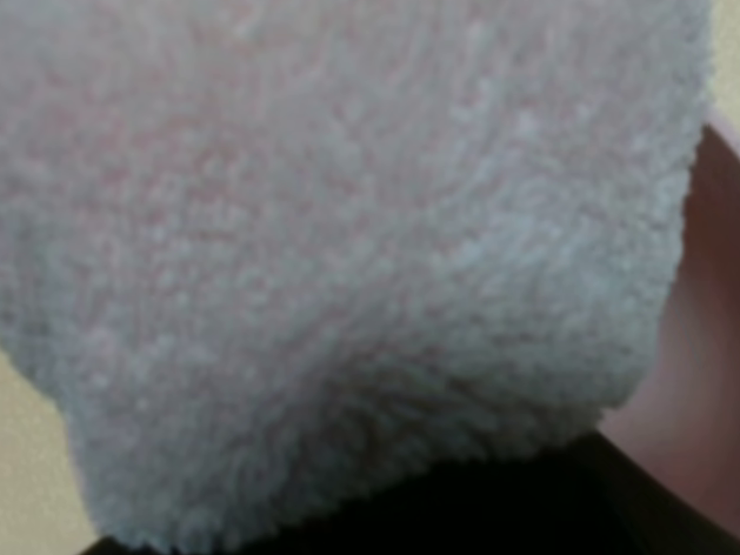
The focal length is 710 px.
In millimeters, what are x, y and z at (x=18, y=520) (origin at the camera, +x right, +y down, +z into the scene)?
(-105, 72, 212)

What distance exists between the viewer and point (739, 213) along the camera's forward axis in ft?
0.487

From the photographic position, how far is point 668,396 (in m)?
0.177

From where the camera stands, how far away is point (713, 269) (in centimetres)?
16.3

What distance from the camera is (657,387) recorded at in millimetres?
179

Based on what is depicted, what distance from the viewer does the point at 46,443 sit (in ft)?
0.679

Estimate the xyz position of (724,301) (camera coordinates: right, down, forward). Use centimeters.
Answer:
(8.1, 0.6, 16.3)

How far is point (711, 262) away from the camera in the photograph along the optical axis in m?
0.163

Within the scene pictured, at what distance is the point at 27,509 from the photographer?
0.212 m

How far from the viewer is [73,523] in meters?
0.214
